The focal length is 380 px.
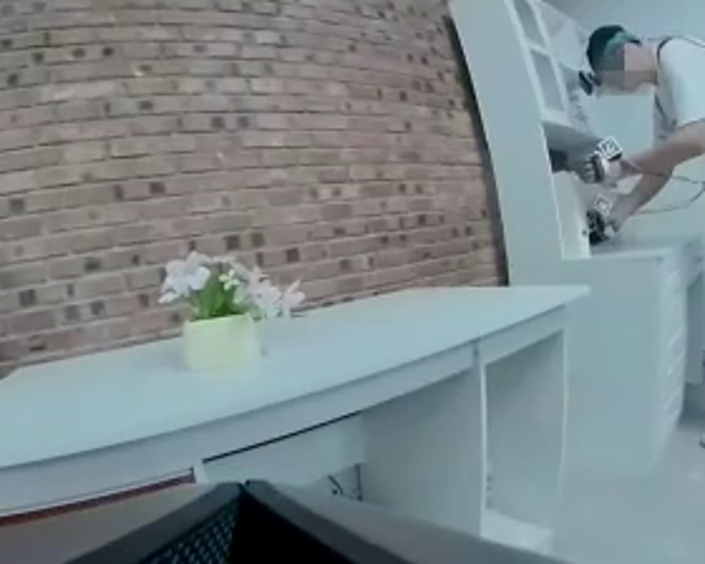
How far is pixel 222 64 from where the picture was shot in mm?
976

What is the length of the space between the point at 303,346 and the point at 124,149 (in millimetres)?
689

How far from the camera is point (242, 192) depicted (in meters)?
1.002

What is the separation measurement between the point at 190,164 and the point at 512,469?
3.949 feet

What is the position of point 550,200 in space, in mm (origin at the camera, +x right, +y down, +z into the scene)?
(725, -293, 1372)

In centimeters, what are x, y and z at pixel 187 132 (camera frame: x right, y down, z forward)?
(-42.5, -41.3, 91.5)

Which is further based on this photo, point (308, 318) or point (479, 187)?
point (479, 187)

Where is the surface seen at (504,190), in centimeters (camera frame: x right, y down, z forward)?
(60.8, -35.8, 151.2)

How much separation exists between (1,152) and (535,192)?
5.549ft

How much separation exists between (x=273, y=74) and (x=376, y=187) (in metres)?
0.487

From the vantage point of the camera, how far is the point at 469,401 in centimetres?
70.4

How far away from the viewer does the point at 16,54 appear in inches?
25.33

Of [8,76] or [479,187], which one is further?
[479,187]

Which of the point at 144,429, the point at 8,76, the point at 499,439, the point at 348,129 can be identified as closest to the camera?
the point at 144,429

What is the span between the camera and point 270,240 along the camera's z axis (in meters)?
1.046

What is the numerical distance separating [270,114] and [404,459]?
3.304ft

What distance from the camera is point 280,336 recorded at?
74.3 cm

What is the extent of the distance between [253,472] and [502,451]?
68.0 centimetres

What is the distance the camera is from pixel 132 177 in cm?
82.8

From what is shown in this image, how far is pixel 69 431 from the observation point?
301mm

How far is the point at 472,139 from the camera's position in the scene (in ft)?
5.175

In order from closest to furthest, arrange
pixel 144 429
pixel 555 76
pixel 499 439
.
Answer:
pixel 144 429, pixel 499 439, pixel 555 76
